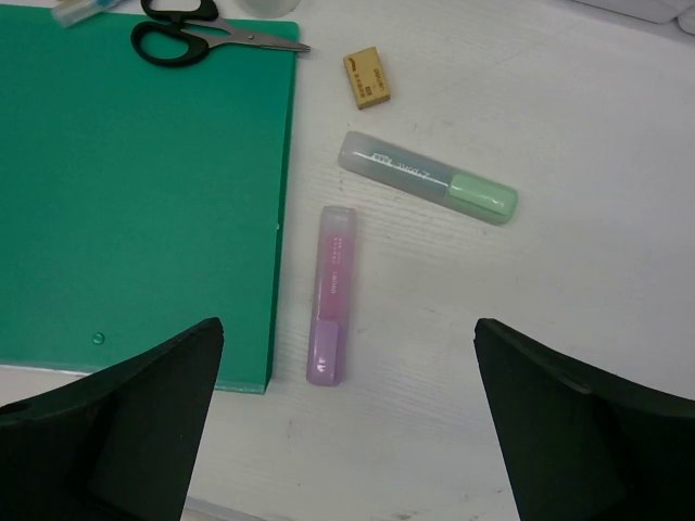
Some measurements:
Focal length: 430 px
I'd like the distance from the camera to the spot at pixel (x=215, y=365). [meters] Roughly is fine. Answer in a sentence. The camera is separated from the spot at pixel (x=215, y=365) by 0.14 meters.
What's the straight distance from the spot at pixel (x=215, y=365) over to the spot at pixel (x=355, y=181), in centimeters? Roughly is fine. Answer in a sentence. A string stretched from the spot at pixel (x=215, y=365) to the spot at pixel (x=355, y=181) would measure 17 centimeters.
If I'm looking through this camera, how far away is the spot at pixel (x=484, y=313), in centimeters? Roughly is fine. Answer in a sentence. The estimated depth of the spot at pixel (x=484, y=313) from the camera is 28 centimeters.
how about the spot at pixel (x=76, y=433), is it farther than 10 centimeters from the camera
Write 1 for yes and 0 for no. 0
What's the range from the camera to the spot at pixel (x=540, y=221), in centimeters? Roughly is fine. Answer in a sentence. The distance between the lens and the spot at pixel (x=540, y=221) is 28 centimeters.
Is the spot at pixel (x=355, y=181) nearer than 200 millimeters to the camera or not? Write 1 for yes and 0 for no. 0
